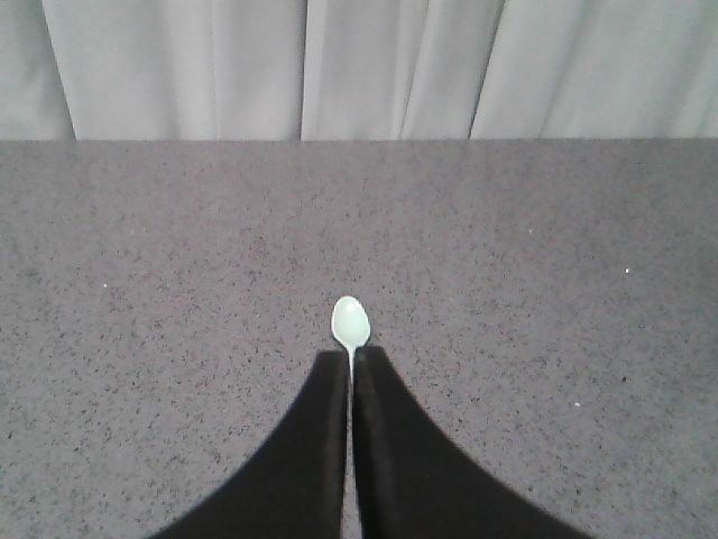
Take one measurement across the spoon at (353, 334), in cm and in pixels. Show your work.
Physical size ~ 2.9 cm
Endpoints: (338, 341), (369, 328)
Size in pixels = sqrt((369 - 338)**2 + (341 - 328)**2) = 34 px
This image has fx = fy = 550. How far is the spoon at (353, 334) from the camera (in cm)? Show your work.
Distance from the camera = focal length * physical size / size in pixels = 550 * 2.9 / 34 = 46.9 cm
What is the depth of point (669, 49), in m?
0.723
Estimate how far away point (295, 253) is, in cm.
55.4
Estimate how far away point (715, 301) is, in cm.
54.1
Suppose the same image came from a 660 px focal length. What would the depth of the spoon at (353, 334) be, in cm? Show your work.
Distance from the camera = focal length * physical size / size in pixels = 660 * 2.9 / 34 = 56.3 cm
